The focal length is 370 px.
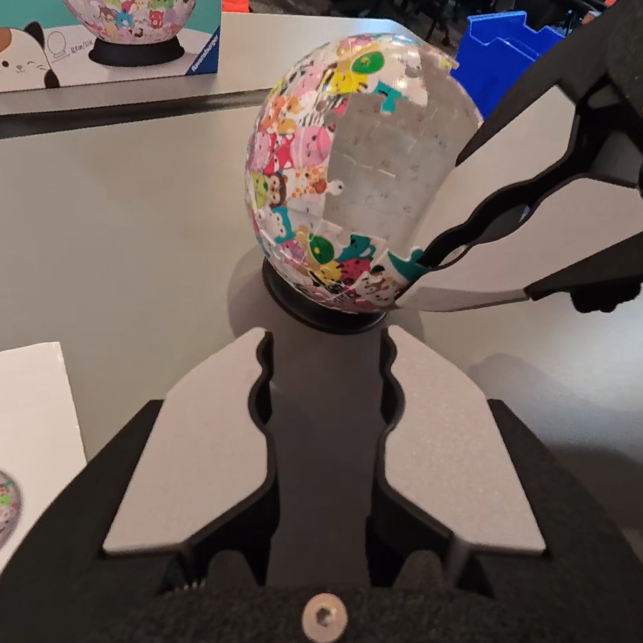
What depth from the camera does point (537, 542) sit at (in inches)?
2.26

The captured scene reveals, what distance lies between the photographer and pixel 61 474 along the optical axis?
147mm

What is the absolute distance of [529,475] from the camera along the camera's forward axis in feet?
0.227

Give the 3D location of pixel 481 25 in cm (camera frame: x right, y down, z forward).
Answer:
(16.6, -30.2, 41.7)

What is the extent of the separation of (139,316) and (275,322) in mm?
73

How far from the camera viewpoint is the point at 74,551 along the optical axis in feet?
0.189

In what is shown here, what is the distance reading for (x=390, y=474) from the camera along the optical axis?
0.230 ft

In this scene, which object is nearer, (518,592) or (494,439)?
(518,592)

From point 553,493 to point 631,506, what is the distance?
228 millimetres

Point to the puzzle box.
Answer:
[78, 9]

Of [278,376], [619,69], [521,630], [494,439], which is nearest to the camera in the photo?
[521,630]

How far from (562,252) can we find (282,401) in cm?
13.9

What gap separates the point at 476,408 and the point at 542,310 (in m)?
0.275

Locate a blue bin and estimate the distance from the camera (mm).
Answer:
[502,43], 375 mm

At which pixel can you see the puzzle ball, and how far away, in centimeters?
[309, 183], 15.6 centimeters

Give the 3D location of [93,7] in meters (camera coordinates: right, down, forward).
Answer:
(-0.157, -0.214, 0.288)

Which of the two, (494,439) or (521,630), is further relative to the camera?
(494,439)

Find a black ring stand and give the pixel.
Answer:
(319,318)

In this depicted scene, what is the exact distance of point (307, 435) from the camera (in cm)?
18.7

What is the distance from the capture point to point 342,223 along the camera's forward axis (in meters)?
0.157

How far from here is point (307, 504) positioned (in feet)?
0.543
